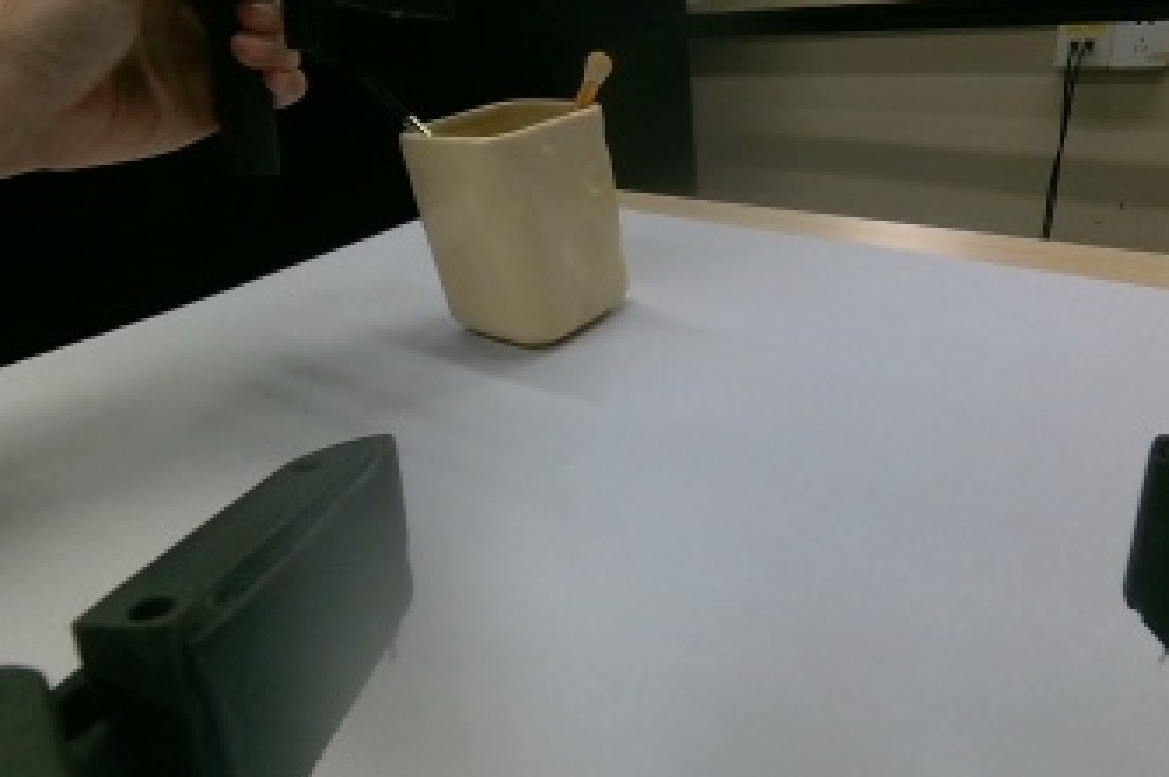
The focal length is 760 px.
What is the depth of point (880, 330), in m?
0.377
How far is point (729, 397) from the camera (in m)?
0.339
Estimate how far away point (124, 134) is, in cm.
34.1
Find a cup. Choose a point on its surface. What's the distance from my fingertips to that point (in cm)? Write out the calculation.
Where the fingertips would meet: pixel (759, 456), depth ~ 11.2 cm
Cup: pixel (516, 215), depth ~ 36.0 cm
Ahead = object depth - fingertip depth = 36.0 - 11.2 = 24.8 cm
Right of the fingertips ~ -9.5 cm
Down from the fingertips ~ -10.0 cm
Total distance = sqrt(ahead**2 + right**2 + down**2) = sqrt(24.8**2 + (-9.5)**2 + (-10.0)**2) = 28.4 cm
